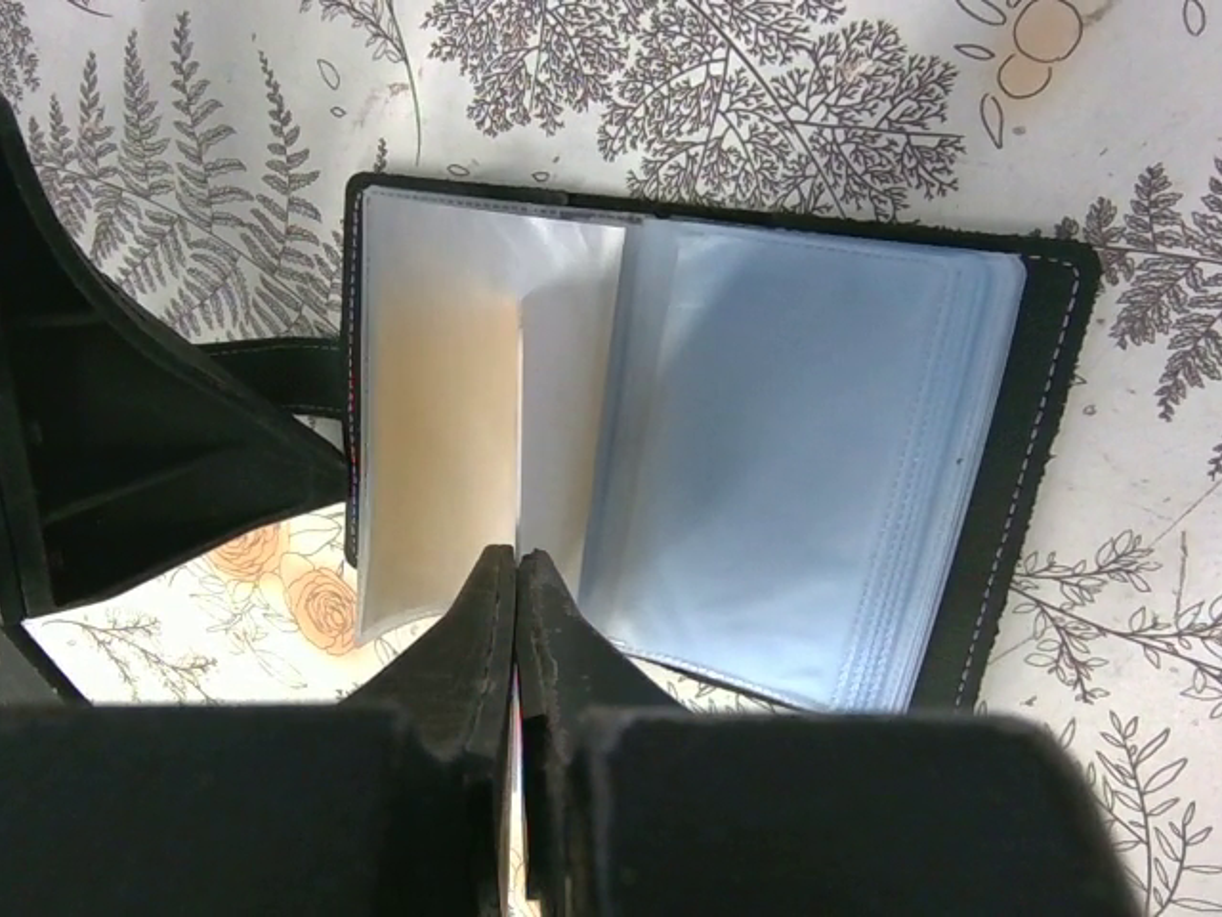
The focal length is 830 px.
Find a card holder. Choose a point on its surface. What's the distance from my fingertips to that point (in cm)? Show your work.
Where the fingertips would meet: pixel (519, 570), depth ≈ 14.9 cm
Card holder: pixel (720, 402), depth ≈ 16.9 cm
Forward = object depth - fingertip depth = 16.9 - 14.9 = 2.0 cm
Right of the fingertips ≈ 4.1 cm
Down from the fingertips ≈ -3.2 cm
Distance = √(forward² + right² + down²) = √(2.0² + 4.1² + (-3.2)²) = 5.6 cm
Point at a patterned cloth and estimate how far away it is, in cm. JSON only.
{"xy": [1108, 123], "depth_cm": 14.1}
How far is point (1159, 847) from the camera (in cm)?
16.2
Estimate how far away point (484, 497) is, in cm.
20.0
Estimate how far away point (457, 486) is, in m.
0.20
